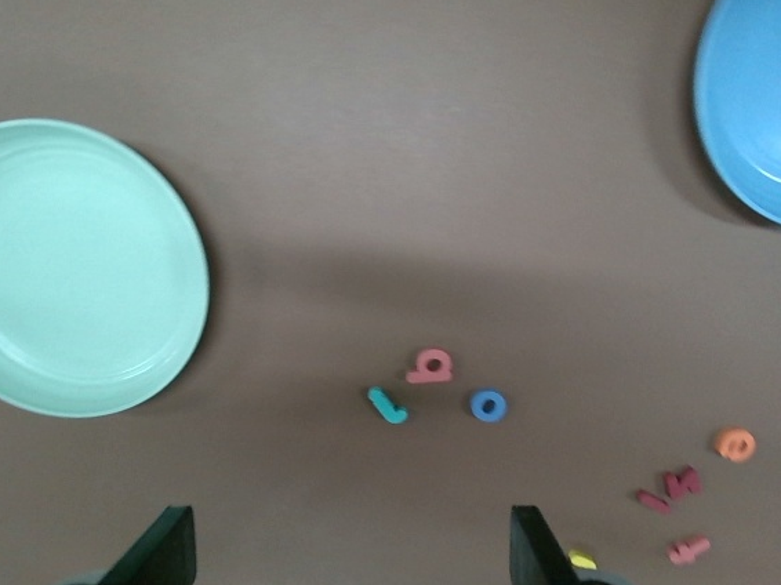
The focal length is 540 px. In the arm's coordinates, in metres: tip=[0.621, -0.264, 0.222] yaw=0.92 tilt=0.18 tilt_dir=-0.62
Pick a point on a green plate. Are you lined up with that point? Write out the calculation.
Green plate: pixel (75, 273)
Spot straight below the gripper: (371, 315)
Offset right in the image ≈ -0.204 m
Offset up in the image ≈ 0.037 m
Image right, in the arm's axes = (cos(yaw), sin(yaw)) = (cos(0.92), sin(0.92)) = (0.606, 0.796)
Image up, in the arm's axes = (-sin(yaw), cos(yaw)) = (-0.796, 0.606)
Move = offset right · image right + offset up · image up = -0.204 · (0.606, 0.796) + 0.037 · (-0.796, 0.606) = (-0.153, -0.140) m
Target = tip + move = (0.621, -0.264) + (-0.153, -0.140) = (0.468, -0.404) m
Distance to move = √((-0.153)² + (-0.140)²) = 0.207 m
Lined up (within 0.02 m)? 0.207 ≥ 0.02, so no
